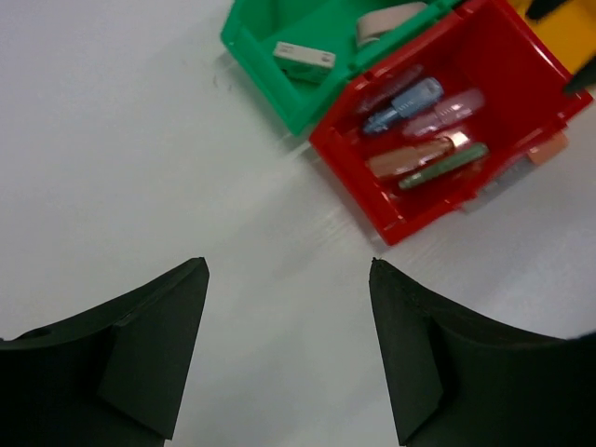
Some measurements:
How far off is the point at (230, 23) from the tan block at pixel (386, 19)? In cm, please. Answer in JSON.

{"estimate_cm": 14.0}

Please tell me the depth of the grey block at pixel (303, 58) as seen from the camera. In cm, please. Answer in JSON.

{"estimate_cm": 32.6}

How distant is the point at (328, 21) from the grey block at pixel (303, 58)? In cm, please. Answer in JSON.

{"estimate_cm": 7.2}

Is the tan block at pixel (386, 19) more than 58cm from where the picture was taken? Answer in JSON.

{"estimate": false}

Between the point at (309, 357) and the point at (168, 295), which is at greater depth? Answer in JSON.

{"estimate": "point at (309, 357)"}

